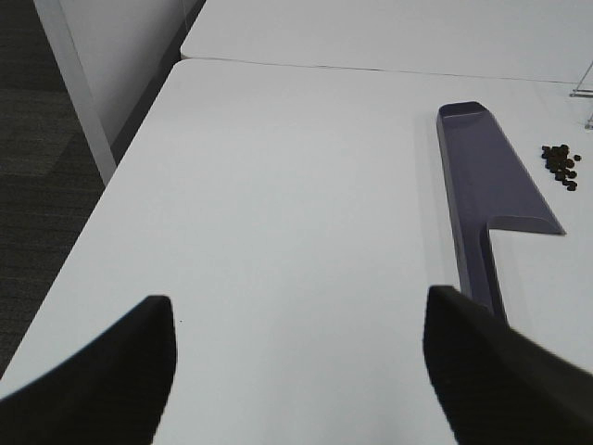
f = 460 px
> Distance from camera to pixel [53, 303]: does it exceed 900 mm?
No.
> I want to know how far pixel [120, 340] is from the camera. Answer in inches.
3.6 in.
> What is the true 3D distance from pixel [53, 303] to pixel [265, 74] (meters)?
0.394 m.
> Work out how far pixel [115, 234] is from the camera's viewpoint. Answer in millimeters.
457 mm.
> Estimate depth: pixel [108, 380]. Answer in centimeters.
8.2 cm.
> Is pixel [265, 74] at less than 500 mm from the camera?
No.
